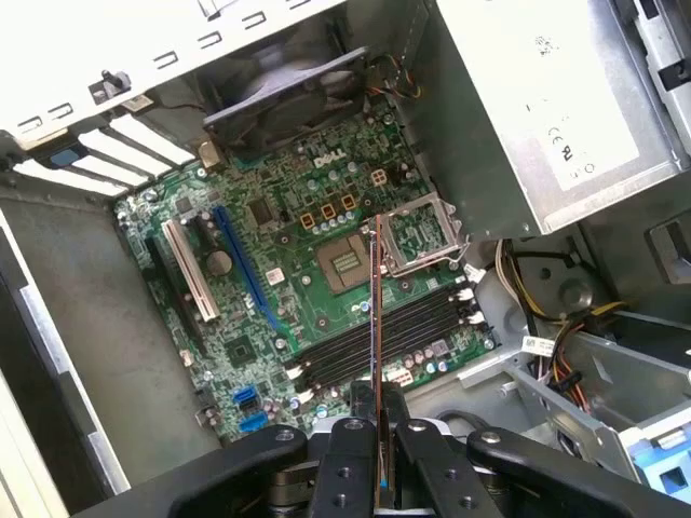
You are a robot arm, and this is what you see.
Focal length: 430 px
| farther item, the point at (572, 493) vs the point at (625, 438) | the point at (625, 438) |
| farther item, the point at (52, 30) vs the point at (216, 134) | the point at (52, 30) |
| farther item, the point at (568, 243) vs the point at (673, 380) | the point at (568, 243) |
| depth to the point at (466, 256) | 0.363 m |
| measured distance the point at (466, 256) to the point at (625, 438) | 0.182 m |
